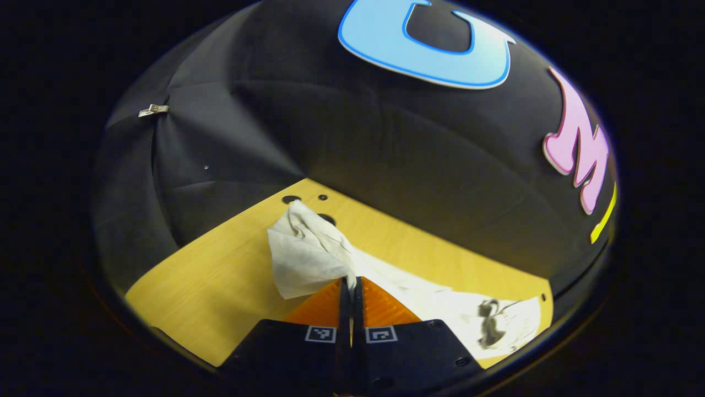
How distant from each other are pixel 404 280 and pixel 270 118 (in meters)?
0.484

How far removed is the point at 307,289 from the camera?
0.469ft

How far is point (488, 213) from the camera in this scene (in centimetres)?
28.7

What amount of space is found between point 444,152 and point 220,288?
41.6cm

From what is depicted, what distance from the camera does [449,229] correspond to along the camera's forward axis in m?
0.368

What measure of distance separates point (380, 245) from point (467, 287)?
0.741 ft

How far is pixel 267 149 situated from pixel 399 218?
15.50 inches

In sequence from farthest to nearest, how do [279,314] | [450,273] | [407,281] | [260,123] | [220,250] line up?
[260,123]
[450,273]
[407,281]
[220,250]
[279,314]

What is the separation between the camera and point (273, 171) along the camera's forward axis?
45.1cm

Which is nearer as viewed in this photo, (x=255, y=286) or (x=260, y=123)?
(x=255, y=286)

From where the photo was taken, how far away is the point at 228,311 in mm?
137

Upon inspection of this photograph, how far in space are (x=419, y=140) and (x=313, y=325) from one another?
303 millimetres

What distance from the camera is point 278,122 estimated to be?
350 mm

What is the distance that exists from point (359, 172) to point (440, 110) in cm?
22.0

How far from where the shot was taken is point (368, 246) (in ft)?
1.088

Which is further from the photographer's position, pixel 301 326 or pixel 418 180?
pixel 418 180

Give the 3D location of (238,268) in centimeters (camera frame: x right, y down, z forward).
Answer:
(-16.6, 11.1, 20.2)

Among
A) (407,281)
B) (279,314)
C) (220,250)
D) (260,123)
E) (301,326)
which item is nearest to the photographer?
(301,326)

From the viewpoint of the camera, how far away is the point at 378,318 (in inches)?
3.01

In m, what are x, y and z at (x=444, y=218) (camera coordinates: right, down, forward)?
(0.205, 0.042, 0.353)

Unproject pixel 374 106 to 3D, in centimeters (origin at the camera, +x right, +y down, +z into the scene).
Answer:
(3.7, -18.1, 25.3)

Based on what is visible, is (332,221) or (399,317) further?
(332,221)

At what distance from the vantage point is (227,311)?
136 millimetres
